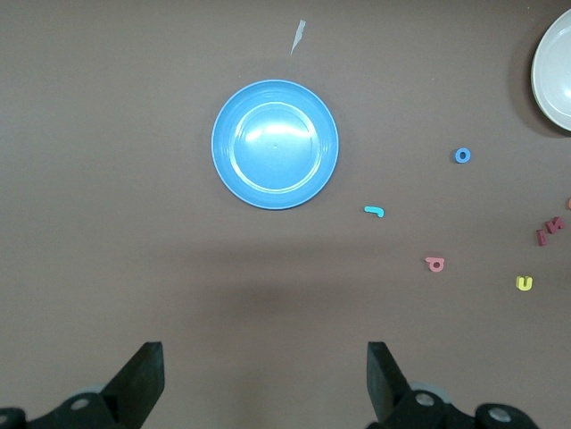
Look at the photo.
Is the salmon-red letter at column 436, row 263 at less than 75 cm from the camera?
=> Yes.
How far from the camera would you say the blue plate at column 275, row 144 is? Measure in cm.
=> 55.5 cm.
Find the depth of the surface at column 495, row 241. Measure in cm.
=> 58.9 cm.
Could you work out the distance between the blue plate at column 275, row 144 and the salmon-red letter at column 436, row 263? Measure in cm.
=> 33.8 cm.
In three-dimensional space, how far apart are the surface at column 296, row 299 and the surface at column 265, row 281? Measure in cm.
=> 6.2 cm.
depth of the surface at column 511, row 386
Measure in cm.
=> 62.3 cm.
For this image, determine the depth of the surface at column 397, row 259. Measure in cm.
=> 58.8 cm.
